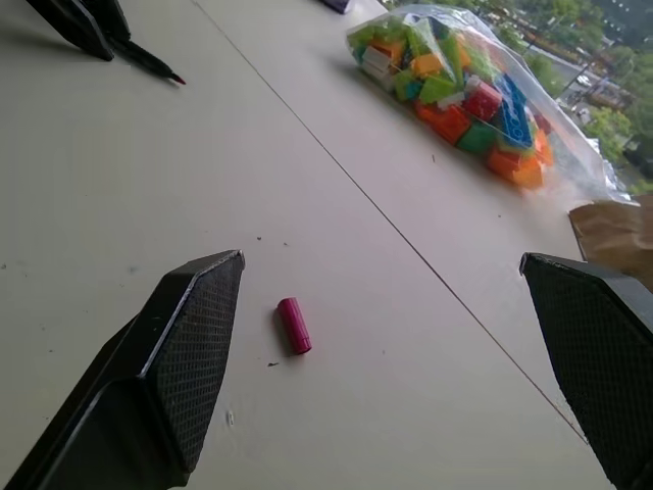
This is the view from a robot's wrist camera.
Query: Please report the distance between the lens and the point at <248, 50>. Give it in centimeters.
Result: Close to 43.1 centimeters.
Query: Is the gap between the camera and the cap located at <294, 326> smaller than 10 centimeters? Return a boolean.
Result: false
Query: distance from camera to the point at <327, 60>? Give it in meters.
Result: Around 0.499 meters.
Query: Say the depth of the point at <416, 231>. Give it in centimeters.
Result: Somewhere near 35.4 centimeters.
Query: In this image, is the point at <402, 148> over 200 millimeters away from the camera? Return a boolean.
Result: true
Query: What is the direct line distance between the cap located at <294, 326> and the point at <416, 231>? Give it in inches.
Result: Straight line: 6.9 inches.
